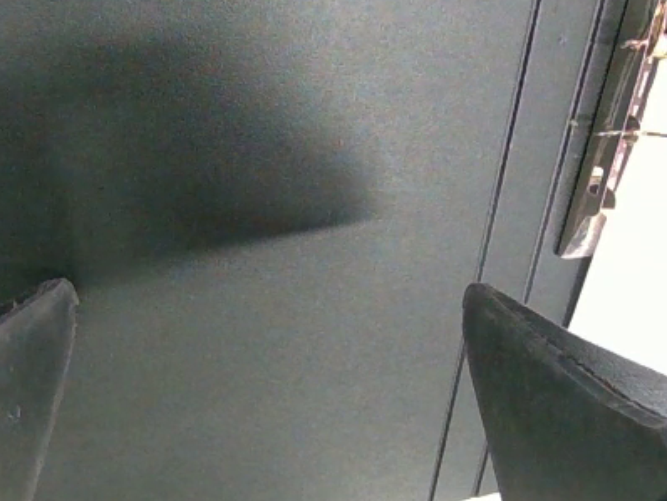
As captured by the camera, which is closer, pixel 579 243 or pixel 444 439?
pixel 579 243

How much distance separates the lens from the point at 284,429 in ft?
0.657

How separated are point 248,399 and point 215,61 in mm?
98

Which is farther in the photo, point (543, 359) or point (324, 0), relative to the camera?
point (324, 0)

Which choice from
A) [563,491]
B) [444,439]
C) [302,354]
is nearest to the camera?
[563,491]

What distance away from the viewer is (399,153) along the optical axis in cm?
16.5

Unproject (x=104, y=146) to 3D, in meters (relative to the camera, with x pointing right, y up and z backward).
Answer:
(-0.049, 0.022, -0.137)

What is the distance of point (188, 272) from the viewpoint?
16.0 cm

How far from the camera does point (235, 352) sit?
178mm

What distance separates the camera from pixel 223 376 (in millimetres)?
181

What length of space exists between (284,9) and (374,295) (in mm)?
83

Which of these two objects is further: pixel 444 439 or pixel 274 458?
pixel 444 439

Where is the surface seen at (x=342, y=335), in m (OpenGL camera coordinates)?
(0.002, -0.024, -0.189)

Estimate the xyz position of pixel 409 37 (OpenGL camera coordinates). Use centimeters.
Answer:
(1.7, 4.9, -15.0)

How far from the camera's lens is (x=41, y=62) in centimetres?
12.4

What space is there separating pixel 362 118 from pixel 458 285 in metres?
0.064

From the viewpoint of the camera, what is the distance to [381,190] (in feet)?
0.552

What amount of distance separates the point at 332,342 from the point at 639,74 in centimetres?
11.0

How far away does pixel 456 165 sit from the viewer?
0.567 ft

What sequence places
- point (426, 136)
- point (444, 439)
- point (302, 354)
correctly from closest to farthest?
point (426, 136) < point (302, 354) < point (444, 439)

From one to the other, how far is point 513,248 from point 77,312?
0.399 ft

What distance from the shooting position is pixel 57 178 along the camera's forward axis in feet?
0.448
